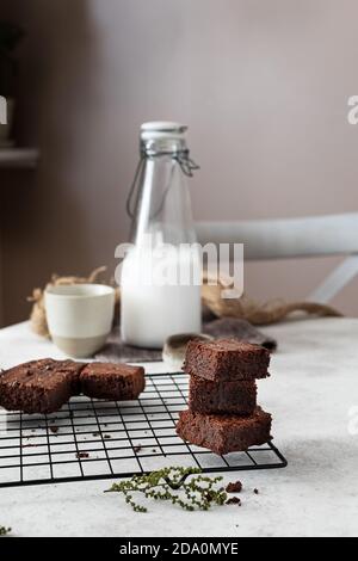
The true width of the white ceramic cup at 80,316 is 8.1 cm.
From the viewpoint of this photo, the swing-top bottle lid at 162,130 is 145.3 cm away.
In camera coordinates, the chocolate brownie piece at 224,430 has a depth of 109.3 cm.
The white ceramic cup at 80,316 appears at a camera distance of 143.7 cm.
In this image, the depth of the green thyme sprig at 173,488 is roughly 105.8 cm.
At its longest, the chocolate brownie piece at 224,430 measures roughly 7.8 cm.
